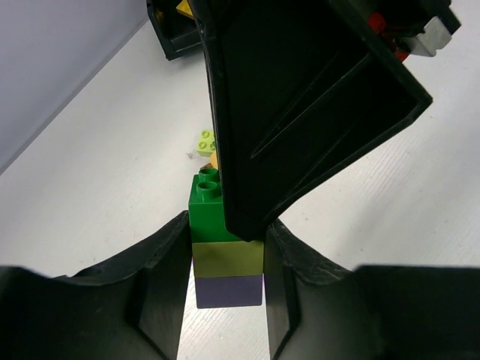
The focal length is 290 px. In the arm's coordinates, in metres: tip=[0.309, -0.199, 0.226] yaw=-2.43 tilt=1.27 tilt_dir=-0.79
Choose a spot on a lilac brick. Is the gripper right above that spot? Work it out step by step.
Lilac brick: pixel (232, 292)
Spot straight below the gripper: (226, 217)
Error right in the image ~ 0.003 m
Error up in the image ~ -0.035 m
Image right, in the arm's axes = (cos(yaw), sin(yaw)) = (cos(-2.43), sin(-2.43)) = (-0.757, -0.653)
Image up, in the arm's axes = (-sin(yaw), cos(yaw)) = (0.653, -0.757)
Move = error right * image right + error up * image up = 0.003 * (-0.757, -0.653) + (-0.035) * (0.653, -0.757) = (-0.025, 0.025) m
New position = tip + move = (0.309, -0.199) + (-0.025, 0.025) = (0.284, -0.174) m
Length of the move = sqrt((-0.025)**2 + 0.025**2) = 0.035 m
Lined up (within 0.02 m)? 0.035 >= 0.02, so no
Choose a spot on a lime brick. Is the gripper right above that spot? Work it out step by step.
Lime brick: pixel (237, 258)
Spot straight below the gripper: (226, 217)
Error right in the image ~ 0.008 m
Error up in the image ~ -0.021 m
Image right, in the arm's axes = (cos(yaw), sin(yaw)) = (cos(-2.43), sin(-2.43)) = (-0.757, -0.653)
Image up, in the arm's axes = (-sin(yaw), cos(yaw)) = (0.653, -0.757)
Move = error right * image right + error up * image up = 0.008 * (-0.757, -0.653) + (-0.021) * (0.653, -0.757) = (-0.020, 0.011) m
New position = tip + move = (0.309, -0.199) + (-0.020, 0.011) = (0.289, -0.188) m
Length of the move = sqrt((-0.020)**2 + 0.011**2) = 0.023 m
Lined up (within 0.02 m)? 0.023 >= 0.02, so no
